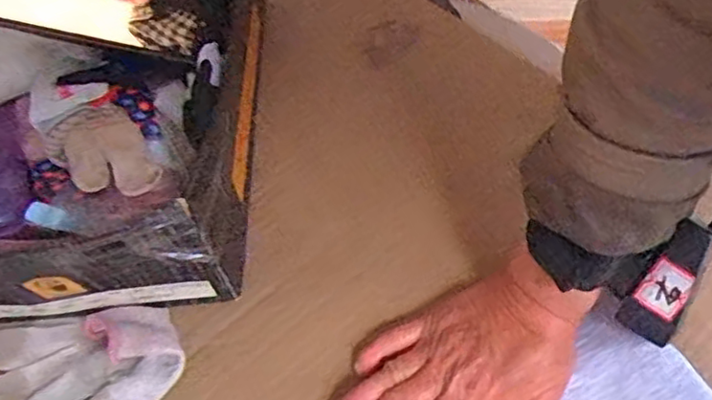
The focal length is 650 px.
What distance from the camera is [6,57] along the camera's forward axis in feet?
1.368

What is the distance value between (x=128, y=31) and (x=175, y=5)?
40 mm

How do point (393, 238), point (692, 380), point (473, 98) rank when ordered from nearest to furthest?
point (692, 380)
point (393, 238)
point (473, 98)

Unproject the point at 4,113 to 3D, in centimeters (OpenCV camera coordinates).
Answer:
(-22.5, -5.6, 42.8)

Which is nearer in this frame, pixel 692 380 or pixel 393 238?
pixel 692 380

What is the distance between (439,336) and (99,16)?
30.7cm

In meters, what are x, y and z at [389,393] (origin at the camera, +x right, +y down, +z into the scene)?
(0.020, 0.110, 0.369)

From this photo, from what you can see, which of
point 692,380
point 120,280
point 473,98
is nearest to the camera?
point 692,380

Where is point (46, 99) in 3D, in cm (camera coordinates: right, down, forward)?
(-19.3, -6.3, 41.5)

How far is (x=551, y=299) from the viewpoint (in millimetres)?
360

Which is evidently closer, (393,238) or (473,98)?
(393,238)

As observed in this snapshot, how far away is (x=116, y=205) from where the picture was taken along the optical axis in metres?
0.387

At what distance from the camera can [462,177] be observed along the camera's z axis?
475 mm

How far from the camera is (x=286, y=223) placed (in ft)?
1.511

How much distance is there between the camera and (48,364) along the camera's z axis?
1.353 ft

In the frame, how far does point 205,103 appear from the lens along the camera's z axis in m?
0.409

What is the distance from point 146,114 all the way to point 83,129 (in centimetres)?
4.7

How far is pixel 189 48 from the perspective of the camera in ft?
1.466

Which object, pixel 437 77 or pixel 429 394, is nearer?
pixel 429 394

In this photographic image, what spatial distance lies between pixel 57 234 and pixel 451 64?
0.335 m

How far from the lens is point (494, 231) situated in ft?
1.432

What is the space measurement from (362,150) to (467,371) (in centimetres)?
20.4

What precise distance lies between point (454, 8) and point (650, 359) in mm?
361
